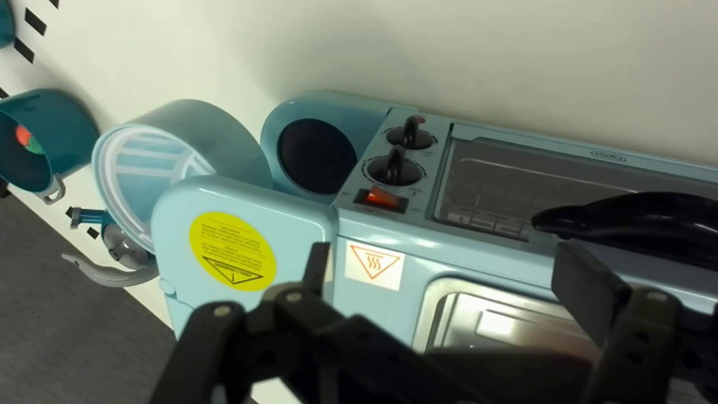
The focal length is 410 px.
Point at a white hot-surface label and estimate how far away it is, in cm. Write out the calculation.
Location: (373, 265)
Endpoints: (346, 259), (402, 273)
Apparent size = sqrt((402 - 346)^2 + (273 - 259)^2) = 58 px
Actual size: about 3.5 cm
Distance from the camera = focal length * actual size / apparent size = 410 * 3.5 / 58 = 24.7 cm
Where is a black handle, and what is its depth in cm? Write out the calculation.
Location: (634, 221)
Endpoints: (623, 249), (635, 193)
Apparent size = sqrt((635 - 623)^2 + (249 - 193)^2) = 57 px
Actual size: about 3.3 cm
Distance from the camera = focal length * actual size / apparent size = 410 * 3.3 / 57 = 23.7 cm
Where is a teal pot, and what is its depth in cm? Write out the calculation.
Location: (64, 134)
Endpoints: (49, 88), (49, 195)
Apparent size = 195 - 88 = 107 px
Actual size: about 13.1 cm
Distance from the camera = focal length * actual size / apparent size = 410 * 13.1 / 107 = 50.2 cm
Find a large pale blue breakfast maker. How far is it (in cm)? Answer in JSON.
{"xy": [381, 224], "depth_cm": 23.1}
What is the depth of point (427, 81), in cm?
37.9
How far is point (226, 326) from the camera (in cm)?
10.2
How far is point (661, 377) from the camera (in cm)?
8.0
